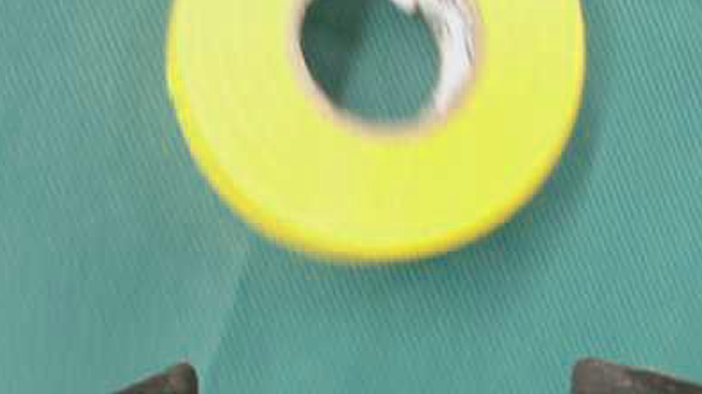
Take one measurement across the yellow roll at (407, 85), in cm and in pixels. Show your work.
Actual size ≈ 7.5 cm
Endpoints: (170, 85), (583, 85)
Size in pixels = 583 − 170 = 413 px
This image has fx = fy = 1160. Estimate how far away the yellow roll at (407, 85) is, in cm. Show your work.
Distance from the camera = focal length × actual size / size in pixels = 1160 × 7.5 / 413 = 21.1 cm
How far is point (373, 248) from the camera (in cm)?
20.5
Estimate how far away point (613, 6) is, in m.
0.23
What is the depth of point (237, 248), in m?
0.22
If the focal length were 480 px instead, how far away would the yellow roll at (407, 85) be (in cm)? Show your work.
Distance from the camera = focal length × actual size / size in pixels = 480 × 7.5 / 413 = 8.7 cm
